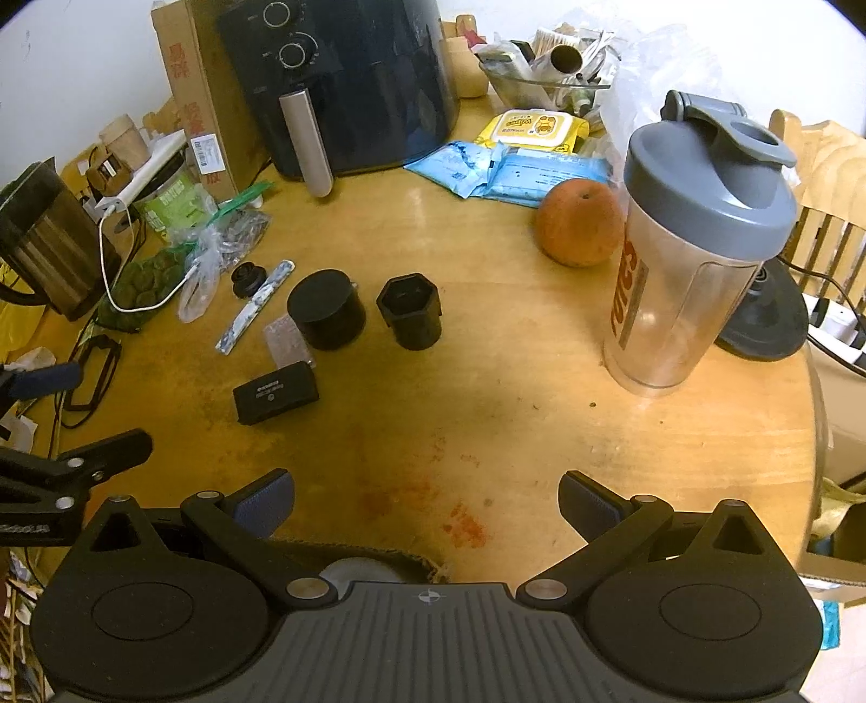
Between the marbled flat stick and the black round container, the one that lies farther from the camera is the marbled flat stick.
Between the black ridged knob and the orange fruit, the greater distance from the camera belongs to the black ridged knob.
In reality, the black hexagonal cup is 4 centimetres wide.
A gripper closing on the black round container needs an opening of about 6 centimetres.
